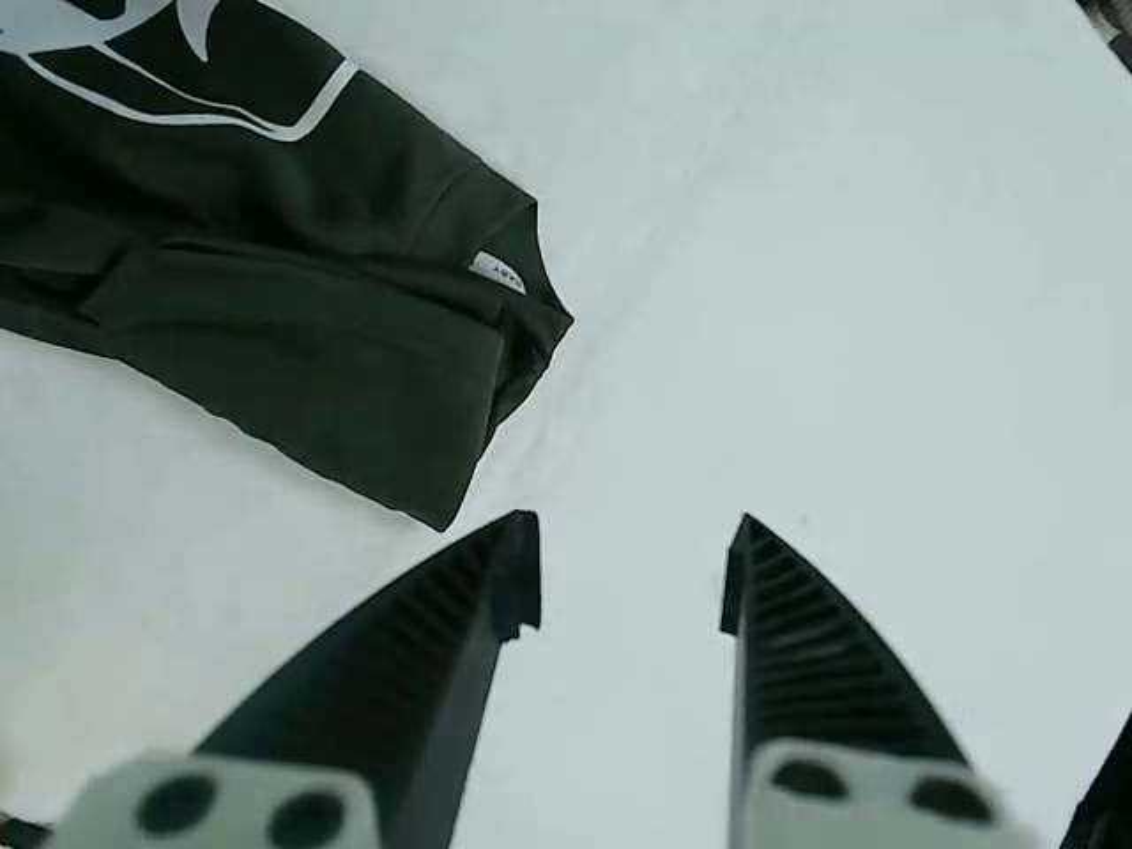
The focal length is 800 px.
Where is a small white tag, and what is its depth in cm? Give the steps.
Pixel: (489, 266)
Opposite edges: (474, 260), (523, 281)
Span in the image = sqrt((523 - 474)^2 + (281 - 260)^2) = 53 px
Physical span ≈ 1.8 cm
Depth = focal length * physical span / span in the image = 800 * 1.8 / 53 = 27.2 cm
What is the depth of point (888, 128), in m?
0.335
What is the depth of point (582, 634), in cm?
30.7
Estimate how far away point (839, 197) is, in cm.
33.0
